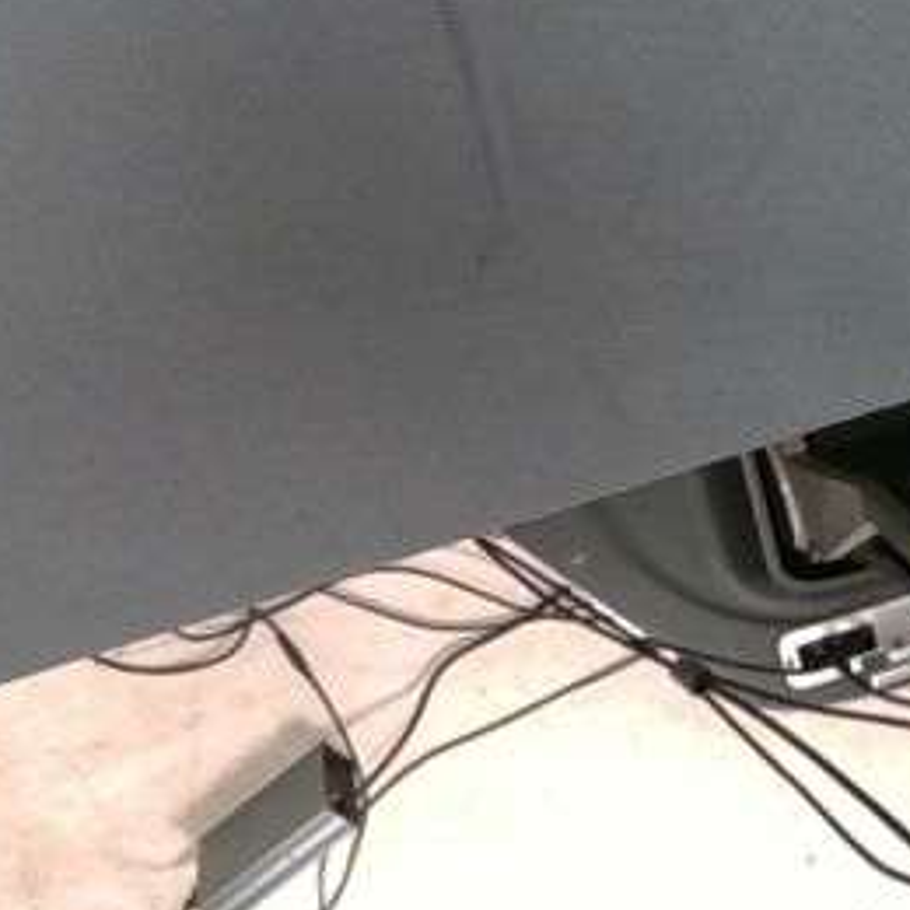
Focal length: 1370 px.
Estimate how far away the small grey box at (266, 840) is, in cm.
159.3
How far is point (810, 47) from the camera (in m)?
0.264
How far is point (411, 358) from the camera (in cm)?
29.3
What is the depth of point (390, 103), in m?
0.265
